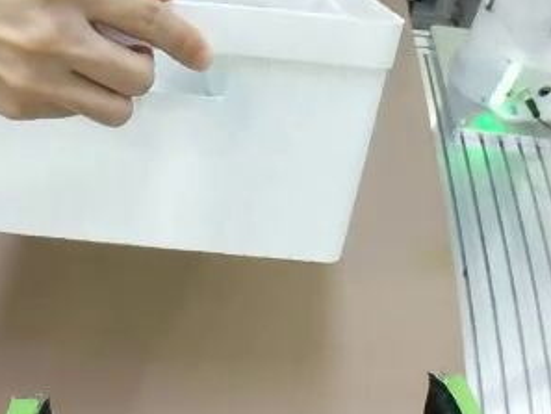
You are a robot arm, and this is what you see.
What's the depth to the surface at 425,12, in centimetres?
Around 218.5 cm.
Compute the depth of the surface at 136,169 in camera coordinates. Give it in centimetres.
I'd estimate 39.4 cm.
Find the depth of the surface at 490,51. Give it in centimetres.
The camera is 91.3 cm from the surface at 490,51.
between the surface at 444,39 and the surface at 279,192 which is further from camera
The farther one is the surface at 444,39.
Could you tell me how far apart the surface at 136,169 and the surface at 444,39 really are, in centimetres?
The distance is about 79.3 cm.
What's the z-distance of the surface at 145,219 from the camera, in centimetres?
Roughly 41.8 cm from the viewpoint.
